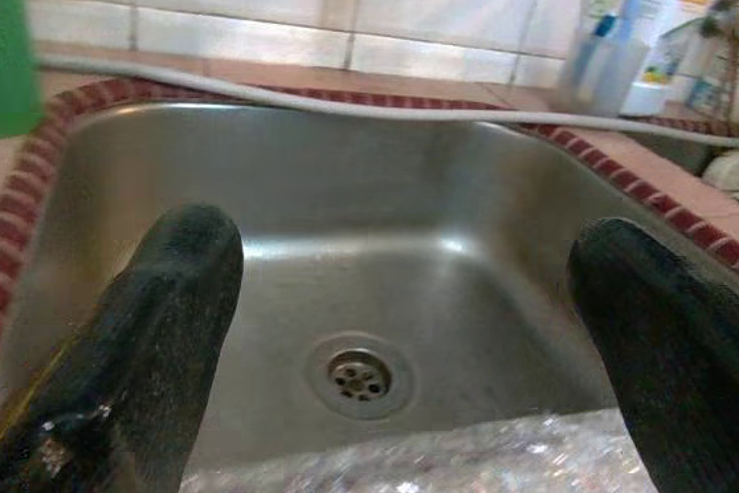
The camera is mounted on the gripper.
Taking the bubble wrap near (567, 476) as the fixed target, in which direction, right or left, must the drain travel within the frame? right
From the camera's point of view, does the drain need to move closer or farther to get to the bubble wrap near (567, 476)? closer
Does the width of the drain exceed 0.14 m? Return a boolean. false
